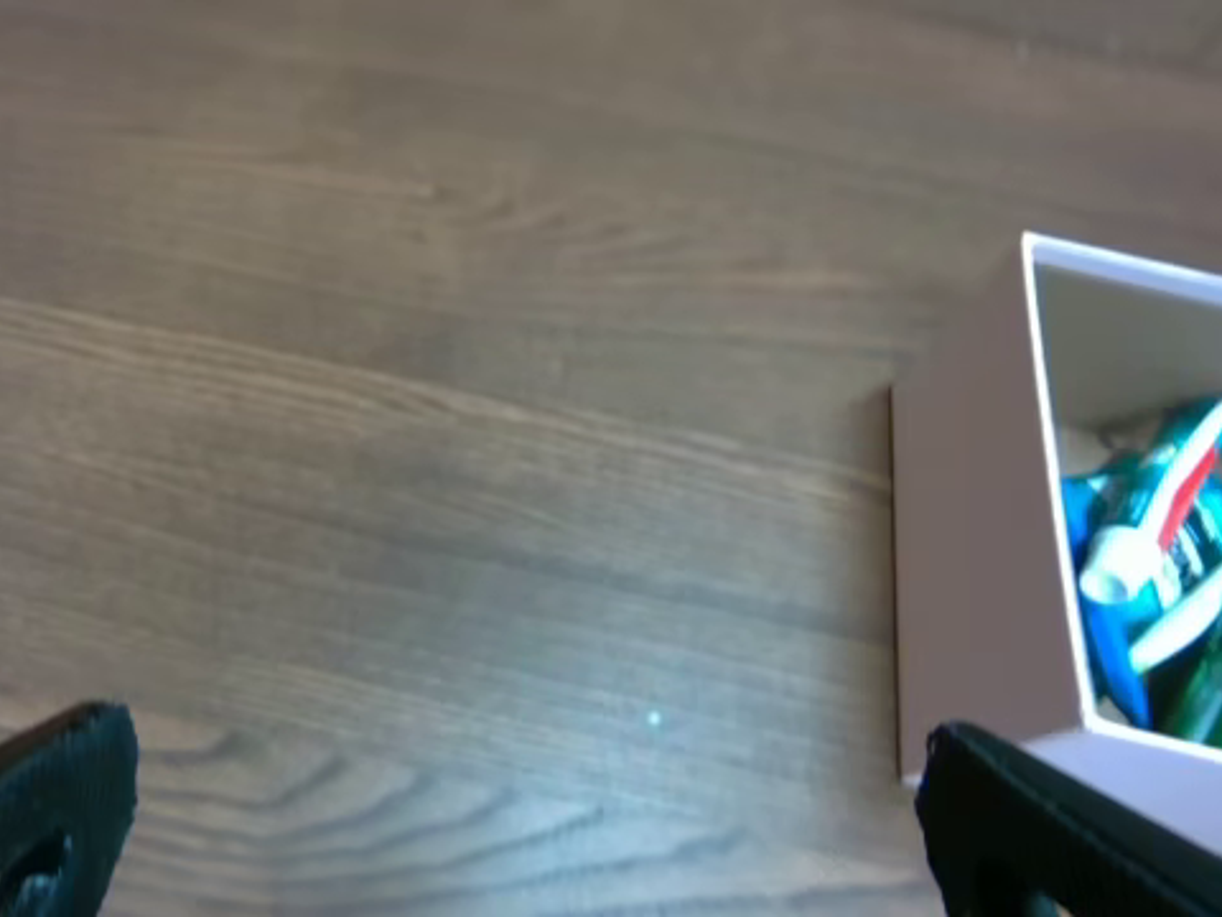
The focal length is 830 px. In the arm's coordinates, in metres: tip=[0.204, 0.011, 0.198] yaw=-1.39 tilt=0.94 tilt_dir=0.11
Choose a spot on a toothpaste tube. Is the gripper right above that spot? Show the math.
Toothpaste tube: pixel (1129, 548)
Where the gripper would land: (453, 840)
Error right in the image: about 0.227 m
Error up in the image: about 0.093 m
Image right, in the arm's axes = (cos(yaw), sin(yaw)) = (cos(-1.39), sin(-1.39)) = (0.180, -0.984)
Image up, in the arm's axes = (-sin(yaw), cos(yaw)) = (0.984, 0.180)
Move = error right * image right + error up * image up = 0.227 * (0.180, -0.984) + 0.093 * (0.984, 0.180) = (0.132, -0.207) m
Target = tip + move = (0.204, 0.011) + (0.132, -0.207) = (0.336, -0.196) m
Distance to move = sqrt(0.132^2 + (-0.207)^2) = 0.246 m
Lined up (within 0.02 m)? 0.246 >= 0.02, so no
